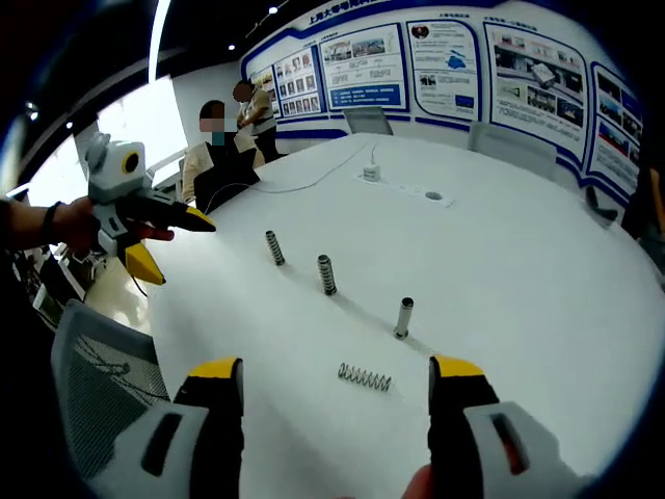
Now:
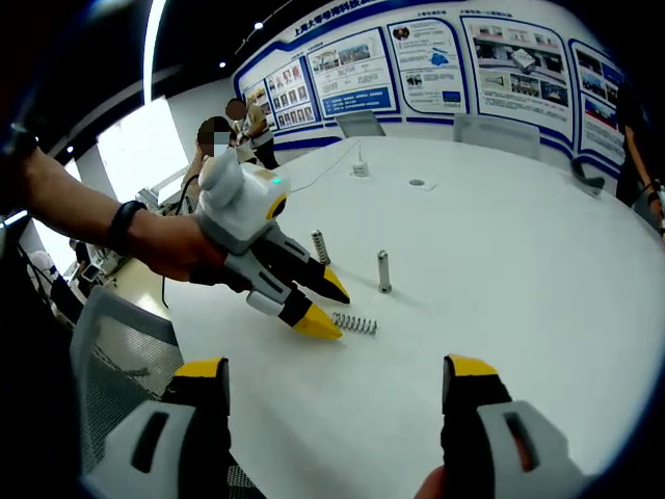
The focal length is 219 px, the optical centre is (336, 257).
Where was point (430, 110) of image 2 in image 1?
[441, 113]
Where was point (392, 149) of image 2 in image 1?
[406, 153]
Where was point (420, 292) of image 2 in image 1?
[439, 340]
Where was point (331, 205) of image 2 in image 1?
[338, 212]
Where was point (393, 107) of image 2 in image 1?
[403, 105]
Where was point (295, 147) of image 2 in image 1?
[297, 136]
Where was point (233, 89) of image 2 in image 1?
[239, 73]
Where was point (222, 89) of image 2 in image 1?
[229, 72]
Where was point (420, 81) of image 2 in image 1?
[434, 82]
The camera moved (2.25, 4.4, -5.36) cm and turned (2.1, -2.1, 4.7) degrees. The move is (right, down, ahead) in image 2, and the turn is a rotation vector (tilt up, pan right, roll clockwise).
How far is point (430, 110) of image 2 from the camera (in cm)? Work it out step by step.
Match in image 1: (441, 113)
Lens distortion: too large to triangulate
Estimated depth ≈ 163.4 cm
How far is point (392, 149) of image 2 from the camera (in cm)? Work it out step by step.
Match in image 1: (406, 153)
Lens distortion: too large to triangulate
Estimated depth ≈ 79.5 cm
